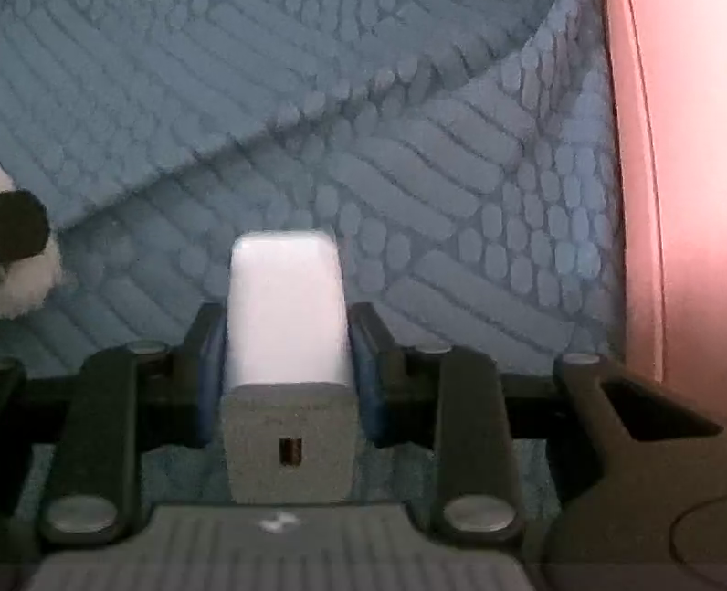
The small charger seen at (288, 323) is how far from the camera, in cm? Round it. 13 cm
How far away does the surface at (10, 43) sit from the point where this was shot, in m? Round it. 0.27 m
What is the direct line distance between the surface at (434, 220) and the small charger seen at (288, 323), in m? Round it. 0.11 m
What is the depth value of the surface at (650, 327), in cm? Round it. 18 cm
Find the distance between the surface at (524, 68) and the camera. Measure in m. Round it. 0.25 m
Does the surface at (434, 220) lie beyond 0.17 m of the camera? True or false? true
